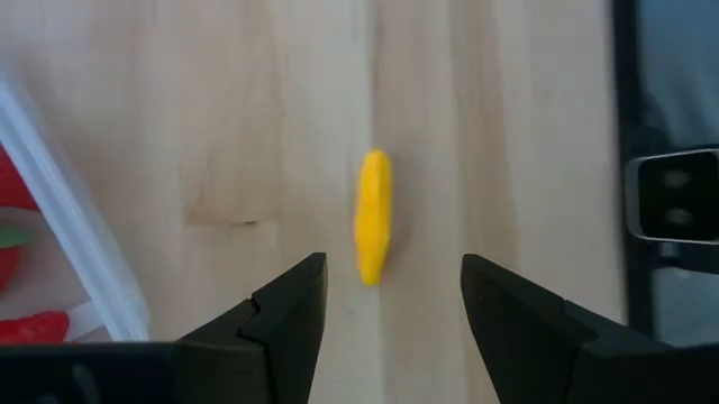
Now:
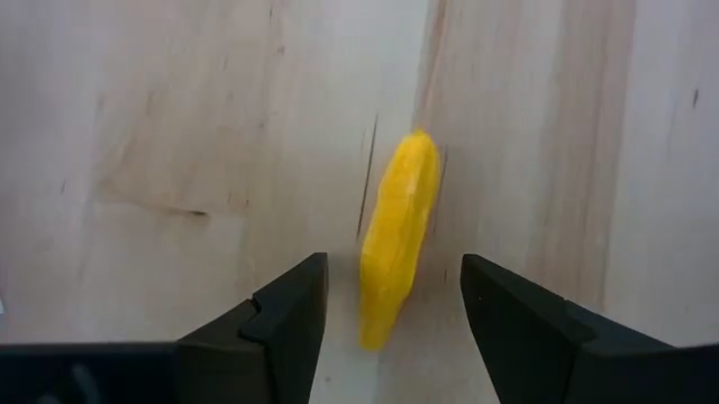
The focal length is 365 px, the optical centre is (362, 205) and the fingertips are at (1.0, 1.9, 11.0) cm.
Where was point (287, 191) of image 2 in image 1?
[301, 202]
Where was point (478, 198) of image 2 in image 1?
[420, 184]
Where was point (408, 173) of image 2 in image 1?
[373, 176]
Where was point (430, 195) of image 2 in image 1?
[388, 187]
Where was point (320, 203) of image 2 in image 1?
[322, 206]
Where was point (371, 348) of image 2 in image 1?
[370, 284]
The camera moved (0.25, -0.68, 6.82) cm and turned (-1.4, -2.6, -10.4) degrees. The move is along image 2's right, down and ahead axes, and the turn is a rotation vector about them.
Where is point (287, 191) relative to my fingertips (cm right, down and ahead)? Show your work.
Same point in image 1: (301, 202)
Lens distortion: small
Corrected for the turn = (301, 202) rotated by (1.4, 2.6, 10.4) degrees = (320, 184)
Parallax in x = 320 - 287 = 33 px
Pixels from centre = 320 - 362 = -42 px
Depth = (focal length * move right - pixels from centre * move ahead) / parallax = (365 * 0.25 - (-42) * 6.82) / 33 = (91.25 - (-286.44)) / 33 = 377.69 / 33 = 11.4 cm
Right of the camera = (x - centre x) * depth / focal length = (287 - 362) * 11.4 / 365 = -2.3 cm
Down from the camera = (y - centre y) * depth / focal length = (191 - 205) * 11.4 / 365 = -0.4 cm
From the fingertips = (right, down, depth) - fingertips = (-2.3, -0.4, 11.4) - (1.0, 1.9, 11.0) = (-3.3, -2.3, 0.4) cm
Between the fingers? no
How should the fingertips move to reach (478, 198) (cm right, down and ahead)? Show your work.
Same point in image 1: (420, 184)
Lens distortion: small
Corrected for the turn = (420, 184) rotated by (1.4, 2.6, 10.4) degrees = (441, 187)
Parallax in x = 441 - 478 = -37 px
Pixels from centre = 441 - 362 = 79 px
Depth = (focal length * move right - pixels from centre * move ahead) / parallax = (365 * 0.25 - 79 * 6.82) / (-37) = (91.25 - 538.78) / (-37) = -447.53 / (-37) = 12.1 cm
Right of the camera = (x - centre x) * depth / focal length = (478 - 362) * 12.1 / 365 = 3.8 cm
Down from the camera = (y - centre y) * depth / focal length = (198 - 205) * 12.1 / 365 = -0.2 cm
From the fingertips = (right, down, depth) - fingertips = (3.8, -0.2, 12.1) - (1.0, 1.9, 11.0) = (2.8, -2.1, 1.1) cm
Between the fingers? no
